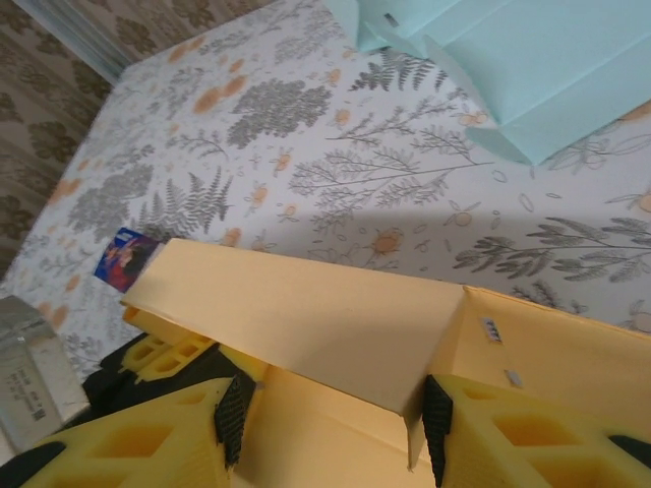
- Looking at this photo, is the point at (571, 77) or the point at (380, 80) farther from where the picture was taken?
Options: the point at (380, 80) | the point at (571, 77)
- the point at (380, 80)
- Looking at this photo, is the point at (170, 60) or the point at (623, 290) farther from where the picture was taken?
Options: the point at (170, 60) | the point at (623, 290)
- the point at (170, 60)
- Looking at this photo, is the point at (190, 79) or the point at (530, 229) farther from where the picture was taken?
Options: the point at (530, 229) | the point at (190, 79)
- the point at (190, 79)
